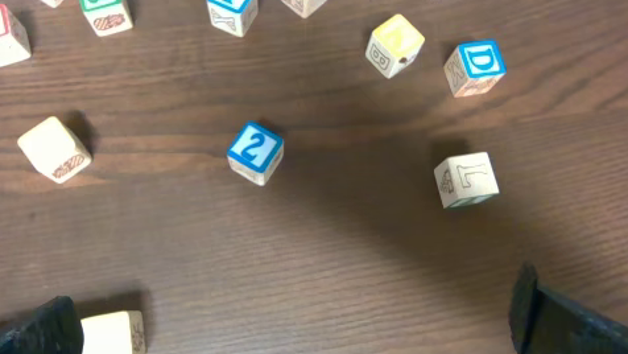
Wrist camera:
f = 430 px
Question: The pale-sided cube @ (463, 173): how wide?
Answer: 3.8 centimetres.

